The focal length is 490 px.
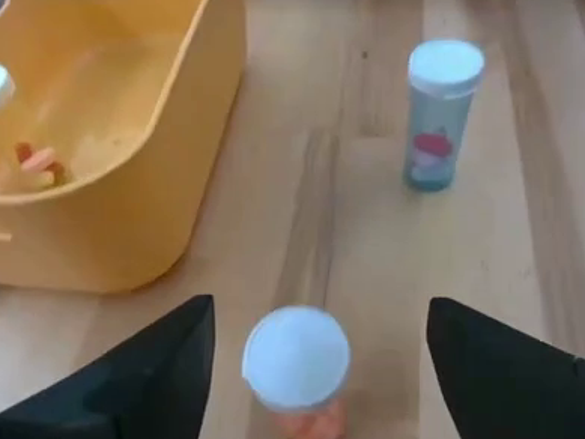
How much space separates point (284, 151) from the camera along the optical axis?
245 millimetres

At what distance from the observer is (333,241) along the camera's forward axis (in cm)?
20.9

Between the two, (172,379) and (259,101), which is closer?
(172,379)

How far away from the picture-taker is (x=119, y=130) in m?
0.265

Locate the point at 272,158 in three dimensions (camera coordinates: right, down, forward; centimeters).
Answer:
(-1.0, -3.0, 24.2)

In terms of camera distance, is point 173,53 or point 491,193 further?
point 173,53

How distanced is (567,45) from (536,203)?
0.384 ft

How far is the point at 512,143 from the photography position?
9.15 inches

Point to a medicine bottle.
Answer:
(294, 382)

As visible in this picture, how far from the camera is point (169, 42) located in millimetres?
305

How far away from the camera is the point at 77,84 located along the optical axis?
29.2 cm

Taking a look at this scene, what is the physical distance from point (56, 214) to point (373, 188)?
0.445 feet

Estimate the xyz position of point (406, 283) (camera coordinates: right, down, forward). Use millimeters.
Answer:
(45, 25, 194)

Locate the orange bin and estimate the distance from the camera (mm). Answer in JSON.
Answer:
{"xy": [81, 137], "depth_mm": 264}

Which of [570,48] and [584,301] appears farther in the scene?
[570,48]

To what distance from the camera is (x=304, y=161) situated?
23.9 centimetres

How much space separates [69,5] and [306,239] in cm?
21.2

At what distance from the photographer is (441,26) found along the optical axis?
0.294 meters

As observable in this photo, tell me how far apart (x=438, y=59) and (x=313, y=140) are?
0.081 metres

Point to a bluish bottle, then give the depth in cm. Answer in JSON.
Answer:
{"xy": [441, 113], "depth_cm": 18.5}
